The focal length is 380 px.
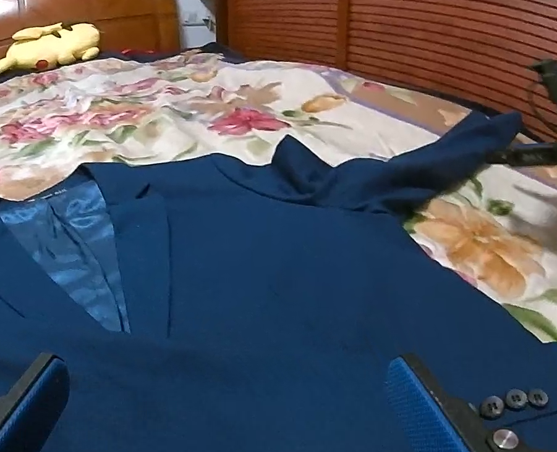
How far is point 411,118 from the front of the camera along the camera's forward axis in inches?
24.00

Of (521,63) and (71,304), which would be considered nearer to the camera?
(71,304)

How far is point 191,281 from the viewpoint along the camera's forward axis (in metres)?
0.263

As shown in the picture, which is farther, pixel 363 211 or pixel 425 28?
pixel 425 28

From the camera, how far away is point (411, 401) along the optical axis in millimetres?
96

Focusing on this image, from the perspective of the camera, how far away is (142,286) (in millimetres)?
257

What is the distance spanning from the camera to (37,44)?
3.654 ft

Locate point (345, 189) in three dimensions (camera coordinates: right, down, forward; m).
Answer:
(0.062, -0.033, 0.346)

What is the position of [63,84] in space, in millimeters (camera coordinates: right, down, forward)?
(-680, -480, 1046)

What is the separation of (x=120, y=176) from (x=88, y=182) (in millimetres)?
40

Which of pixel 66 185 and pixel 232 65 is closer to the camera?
pixel 66 185

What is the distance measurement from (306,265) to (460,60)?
725 mm

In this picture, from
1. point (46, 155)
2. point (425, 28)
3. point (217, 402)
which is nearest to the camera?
point (217, 402)

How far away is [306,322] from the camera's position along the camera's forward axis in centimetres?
22.6

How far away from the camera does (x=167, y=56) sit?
1.417 metres

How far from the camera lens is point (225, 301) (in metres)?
0.245

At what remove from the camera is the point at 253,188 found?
370mm

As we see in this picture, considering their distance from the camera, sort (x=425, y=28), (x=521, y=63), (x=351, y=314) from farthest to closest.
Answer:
(x=425, y=28)
(x=521, y=63)
(x=351, y=314)

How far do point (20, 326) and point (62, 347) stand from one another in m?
0.040

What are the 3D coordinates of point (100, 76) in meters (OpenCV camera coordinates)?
(-0.565, -0.503, 1.094)

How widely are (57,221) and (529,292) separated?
436 millimetres

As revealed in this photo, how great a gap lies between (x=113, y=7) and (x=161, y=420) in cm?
173.8

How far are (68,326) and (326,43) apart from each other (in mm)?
1086
